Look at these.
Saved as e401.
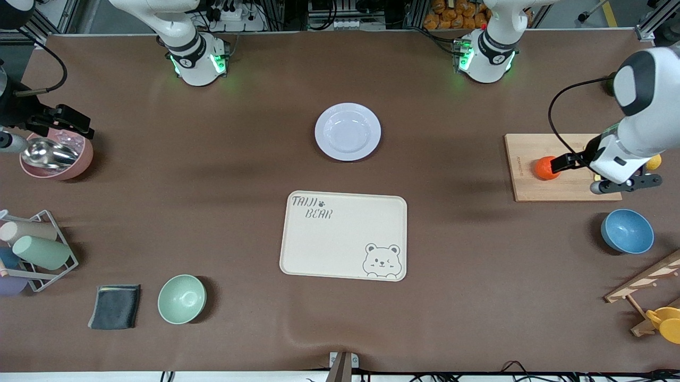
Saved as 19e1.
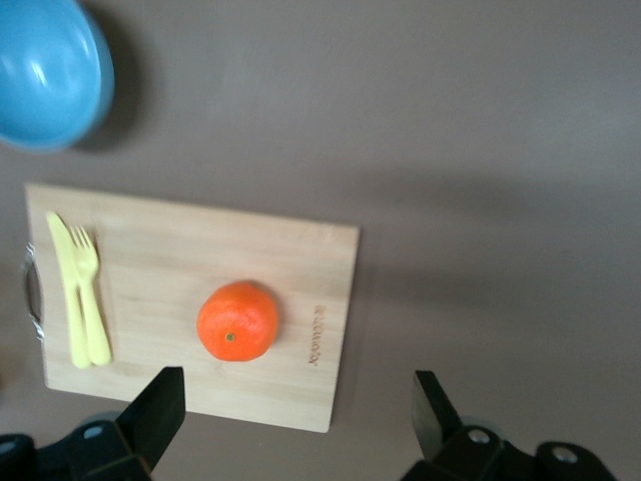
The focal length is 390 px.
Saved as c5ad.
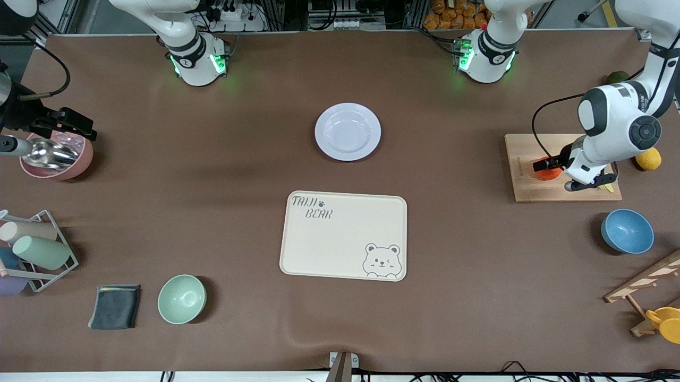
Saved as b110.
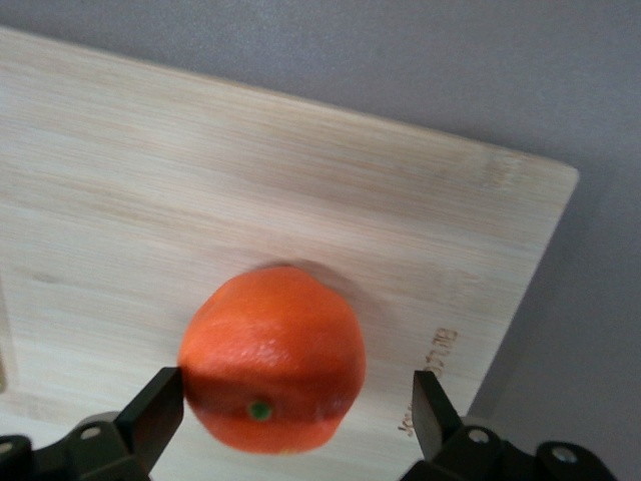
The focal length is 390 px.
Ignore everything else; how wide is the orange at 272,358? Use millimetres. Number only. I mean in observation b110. 70
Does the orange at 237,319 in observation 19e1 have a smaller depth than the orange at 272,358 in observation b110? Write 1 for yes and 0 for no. 0
